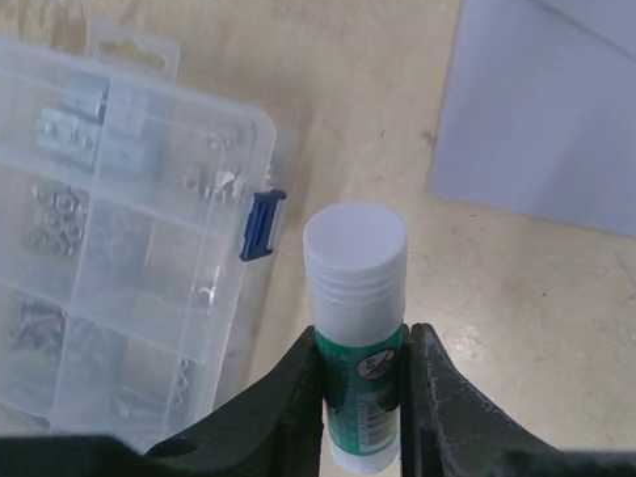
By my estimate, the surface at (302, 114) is 24.9 cm from the camera.
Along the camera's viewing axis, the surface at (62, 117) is 24.3 cm out.
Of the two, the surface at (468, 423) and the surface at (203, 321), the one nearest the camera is the surface at (468, 423).
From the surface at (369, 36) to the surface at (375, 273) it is 15.6 cm.
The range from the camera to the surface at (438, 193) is 23.1 cm.
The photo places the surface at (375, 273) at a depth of 10.8 cm.
